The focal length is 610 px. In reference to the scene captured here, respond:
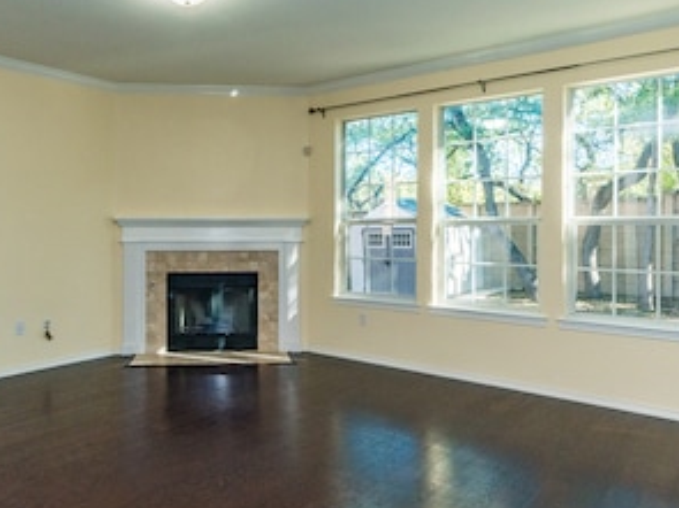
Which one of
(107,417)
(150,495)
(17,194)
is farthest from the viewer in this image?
(17,194)

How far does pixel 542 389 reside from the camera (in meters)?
4.66

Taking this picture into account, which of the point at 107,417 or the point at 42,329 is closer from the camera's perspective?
the point at 107,417

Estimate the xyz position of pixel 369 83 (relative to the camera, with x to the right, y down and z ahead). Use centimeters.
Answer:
(23, -152, 546)

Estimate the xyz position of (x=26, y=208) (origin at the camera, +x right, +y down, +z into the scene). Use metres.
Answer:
(-2.60, -0.38, 4.76)

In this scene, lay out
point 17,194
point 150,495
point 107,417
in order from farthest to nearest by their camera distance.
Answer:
point 17,194
point 107,417
point 150,495

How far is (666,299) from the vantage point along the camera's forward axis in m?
4.29

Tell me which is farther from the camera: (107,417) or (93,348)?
(93,348)

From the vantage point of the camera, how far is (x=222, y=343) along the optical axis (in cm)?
573

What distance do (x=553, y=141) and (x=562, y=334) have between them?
1.38 m

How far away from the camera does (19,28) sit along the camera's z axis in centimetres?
383

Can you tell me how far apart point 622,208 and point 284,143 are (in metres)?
2.93

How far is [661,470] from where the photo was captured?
10.8ft

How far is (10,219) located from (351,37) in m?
3.02

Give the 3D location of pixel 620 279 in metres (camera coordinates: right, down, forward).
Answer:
(1.87, 0.16, 4.46)

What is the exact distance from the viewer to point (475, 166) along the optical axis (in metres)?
5.07

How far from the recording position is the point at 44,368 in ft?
15.9

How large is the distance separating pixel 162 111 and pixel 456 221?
2.85m

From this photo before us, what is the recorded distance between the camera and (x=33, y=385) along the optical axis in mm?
4381

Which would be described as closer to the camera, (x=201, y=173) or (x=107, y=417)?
(x=107, y=417)

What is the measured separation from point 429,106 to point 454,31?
37.2 inches

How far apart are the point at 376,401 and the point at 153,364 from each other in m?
2.03

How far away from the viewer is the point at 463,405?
4.27m
